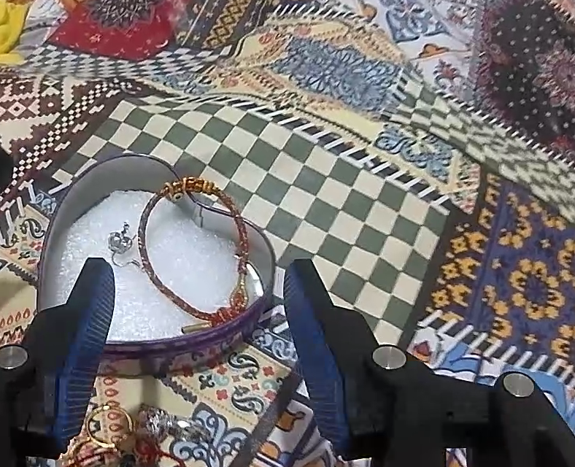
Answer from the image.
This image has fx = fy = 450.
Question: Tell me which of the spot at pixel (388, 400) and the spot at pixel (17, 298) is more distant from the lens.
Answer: spot at pixel (17, 298)

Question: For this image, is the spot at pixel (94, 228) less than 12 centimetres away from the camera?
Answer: nope

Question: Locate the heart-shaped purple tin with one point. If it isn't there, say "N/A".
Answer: (200, 346)

